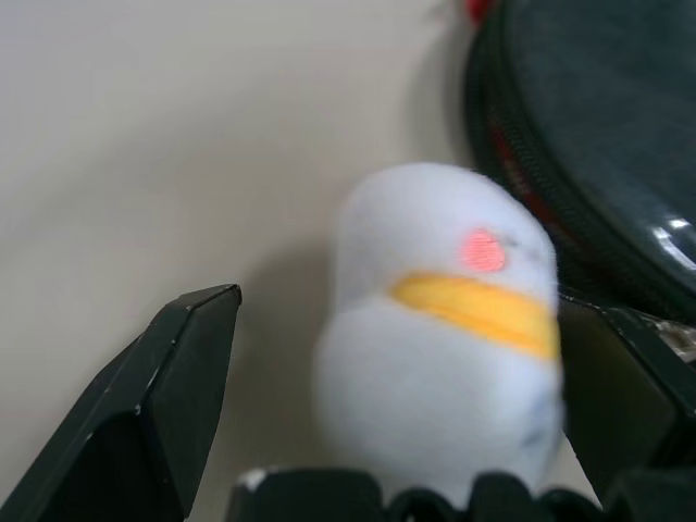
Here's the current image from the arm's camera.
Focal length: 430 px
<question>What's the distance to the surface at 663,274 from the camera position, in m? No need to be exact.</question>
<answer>Roughly 0.10 m from the viewpoint.</answer>
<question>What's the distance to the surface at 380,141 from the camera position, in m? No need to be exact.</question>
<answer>Roughly 0.14 m from the viewpoint.</answer>
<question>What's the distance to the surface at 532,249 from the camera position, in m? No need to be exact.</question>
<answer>Roughly 0.09 m from the viewpoint.</answer>
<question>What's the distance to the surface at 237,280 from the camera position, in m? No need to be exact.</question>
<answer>Roughly 0.11 m from the viewpoint.</answer>
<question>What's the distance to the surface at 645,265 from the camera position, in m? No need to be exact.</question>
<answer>Roughly 0.10 m from the viewpoint.</answer>
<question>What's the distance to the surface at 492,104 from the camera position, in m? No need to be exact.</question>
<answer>Roughly 0.13 m from the viewpoint.</answer>
